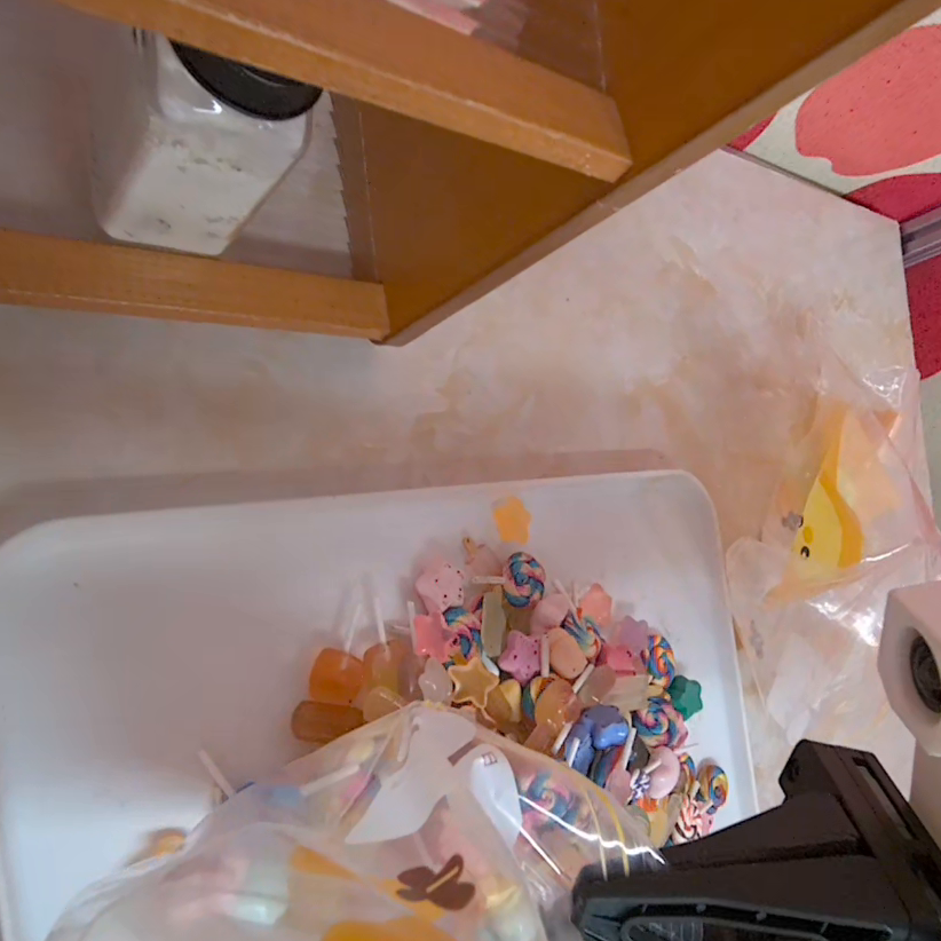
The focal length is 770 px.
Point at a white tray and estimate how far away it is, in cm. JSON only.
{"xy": [147, 629], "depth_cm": 26.9}
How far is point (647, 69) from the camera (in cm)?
20.7
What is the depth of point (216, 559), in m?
0.285
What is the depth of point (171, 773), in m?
0.271
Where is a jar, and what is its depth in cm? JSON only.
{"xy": [200, 127], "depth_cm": 20.1}
